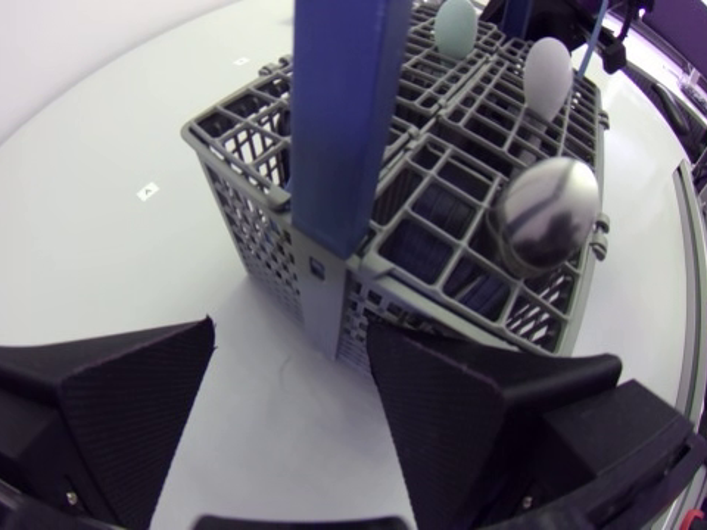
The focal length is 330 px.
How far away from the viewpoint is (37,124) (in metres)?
0.29

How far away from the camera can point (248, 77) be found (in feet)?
1.09

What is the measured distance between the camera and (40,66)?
0.27 meters

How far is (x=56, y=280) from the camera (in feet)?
0.62

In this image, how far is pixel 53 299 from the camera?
181mm

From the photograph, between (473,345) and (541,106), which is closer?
(473,345)

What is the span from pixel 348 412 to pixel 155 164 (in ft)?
0.86

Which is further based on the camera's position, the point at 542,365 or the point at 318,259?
the point at 318,259

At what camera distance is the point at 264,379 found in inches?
7.03

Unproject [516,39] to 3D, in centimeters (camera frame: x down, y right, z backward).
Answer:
(-14.0, 11.3, -16.2)

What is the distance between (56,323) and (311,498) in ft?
0.71

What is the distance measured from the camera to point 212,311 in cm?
19.5

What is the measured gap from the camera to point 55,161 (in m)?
0.25

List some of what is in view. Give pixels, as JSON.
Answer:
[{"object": "handle post", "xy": [343, 119]}, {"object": "metal spoon", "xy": [550, 206]}]

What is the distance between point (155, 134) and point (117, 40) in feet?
1.10

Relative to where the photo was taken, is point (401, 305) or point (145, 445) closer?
point (145, 445)

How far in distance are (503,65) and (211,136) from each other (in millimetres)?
143

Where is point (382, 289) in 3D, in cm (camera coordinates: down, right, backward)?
(0.7, 0.8, -9.0)
